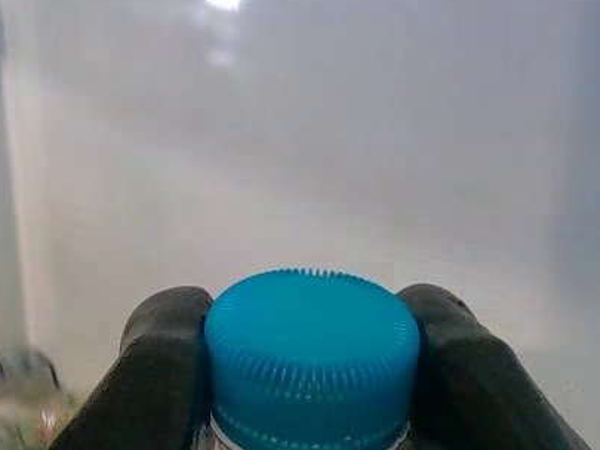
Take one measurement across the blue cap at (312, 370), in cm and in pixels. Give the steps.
Actual size: about 2.5 cm
Endpoints: (212, 362), (413, 379)
Apparent size = sqrt((413 - 212)^2 + (379 - 362)^2) = 202 px
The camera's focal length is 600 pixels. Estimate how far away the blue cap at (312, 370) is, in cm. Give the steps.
Depth = focal length * actual size / apparent size = 600 * 2.5 / 202 = 7.4 cm
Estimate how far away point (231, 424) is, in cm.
7.6
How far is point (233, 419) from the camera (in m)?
0.076
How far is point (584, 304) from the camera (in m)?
0.176
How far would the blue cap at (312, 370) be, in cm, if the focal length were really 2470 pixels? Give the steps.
Depth = focal length * actual size / apparent size = 2470 * 2.5 / 202 = 30.6 cm
